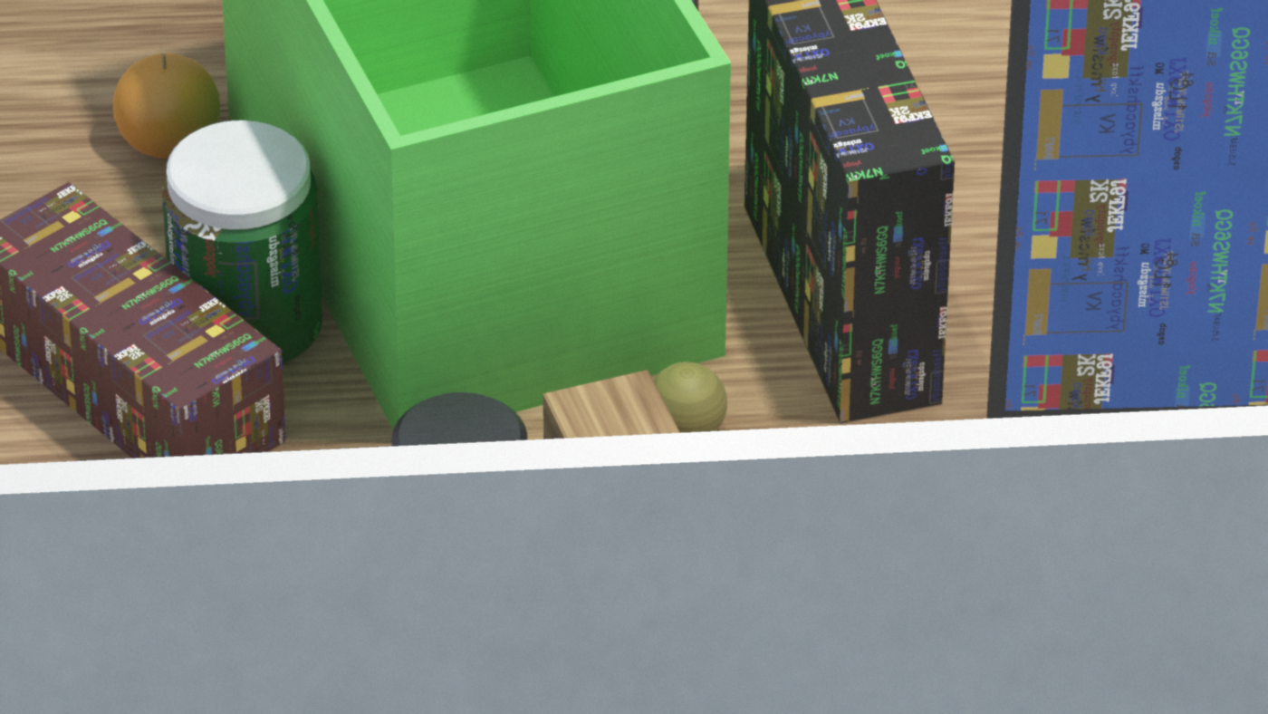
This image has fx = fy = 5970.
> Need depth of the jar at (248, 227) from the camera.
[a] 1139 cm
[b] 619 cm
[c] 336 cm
c
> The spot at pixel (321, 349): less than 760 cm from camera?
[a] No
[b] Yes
b
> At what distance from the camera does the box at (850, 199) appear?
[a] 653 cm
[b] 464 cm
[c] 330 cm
c
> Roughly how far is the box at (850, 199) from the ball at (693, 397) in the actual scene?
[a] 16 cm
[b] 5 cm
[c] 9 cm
a
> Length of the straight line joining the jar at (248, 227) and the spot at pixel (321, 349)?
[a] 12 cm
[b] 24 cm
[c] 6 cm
a
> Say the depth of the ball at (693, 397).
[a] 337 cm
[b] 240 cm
a
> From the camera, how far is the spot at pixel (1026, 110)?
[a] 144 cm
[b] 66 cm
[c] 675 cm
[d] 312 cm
d
